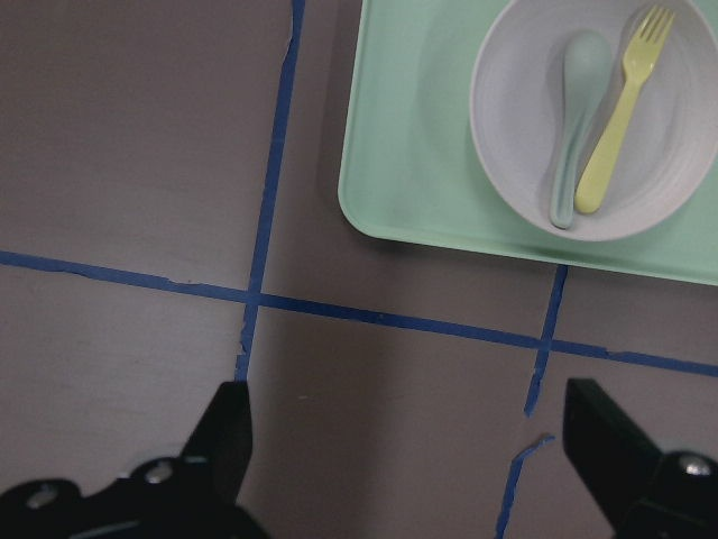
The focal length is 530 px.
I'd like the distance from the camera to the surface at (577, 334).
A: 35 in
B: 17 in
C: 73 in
B: 17 in
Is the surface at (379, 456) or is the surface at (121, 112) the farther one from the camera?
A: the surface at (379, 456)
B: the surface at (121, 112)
A: the surface at (379, 456)
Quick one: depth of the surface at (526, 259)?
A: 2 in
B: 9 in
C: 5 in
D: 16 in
D: 16 in
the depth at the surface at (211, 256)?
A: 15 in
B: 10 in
A: 15 in
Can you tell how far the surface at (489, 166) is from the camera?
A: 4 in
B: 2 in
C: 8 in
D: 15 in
D: 15 in
